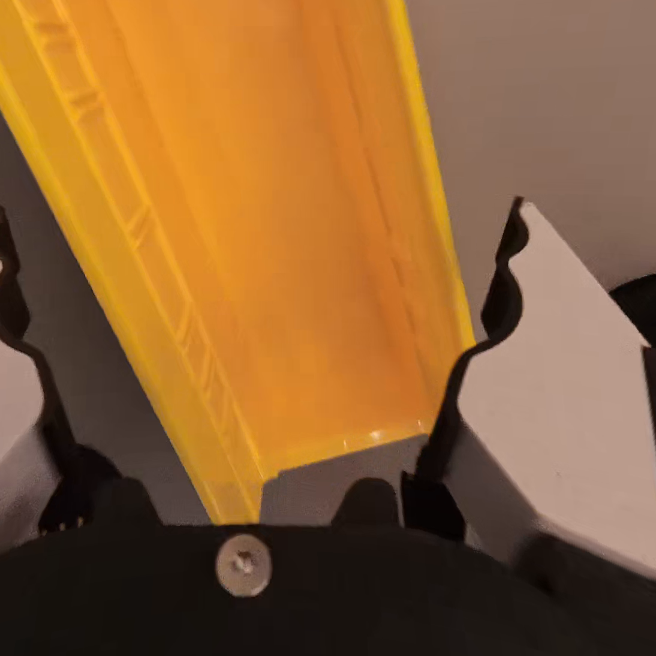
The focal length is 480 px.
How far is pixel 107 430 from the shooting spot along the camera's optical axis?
390 millimetres

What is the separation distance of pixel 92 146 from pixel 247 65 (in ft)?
0.303

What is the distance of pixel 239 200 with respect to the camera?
23.0cm

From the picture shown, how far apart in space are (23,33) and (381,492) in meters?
0.144

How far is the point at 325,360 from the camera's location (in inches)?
11.19

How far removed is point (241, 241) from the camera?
0.242 metres

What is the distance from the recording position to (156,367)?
0.531 ft

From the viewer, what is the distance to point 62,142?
0.405 feet

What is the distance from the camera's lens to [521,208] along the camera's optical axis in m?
0.123

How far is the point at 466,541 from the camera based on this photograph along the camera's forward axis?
41.8 cm

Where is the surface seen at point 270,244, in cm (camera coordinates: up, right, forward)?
(4.5, -3.2, 24.6)

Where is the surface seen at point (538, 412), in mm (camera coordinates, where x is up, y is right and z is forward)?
(-10, 29, 79)

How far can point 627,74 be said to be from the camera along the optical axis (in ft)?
0.996

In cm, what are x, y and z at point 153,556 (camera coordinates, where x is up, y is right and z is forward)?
(-2.3, -1.9, 5.5)
